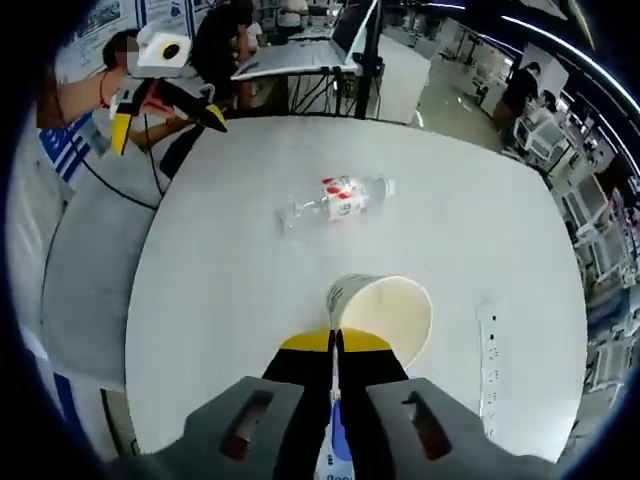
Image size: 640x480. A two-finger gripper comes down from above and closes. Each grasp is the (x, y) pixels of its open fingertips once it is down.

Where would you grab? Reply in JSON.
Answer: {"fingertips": [[313, 187], [346, 227]]}

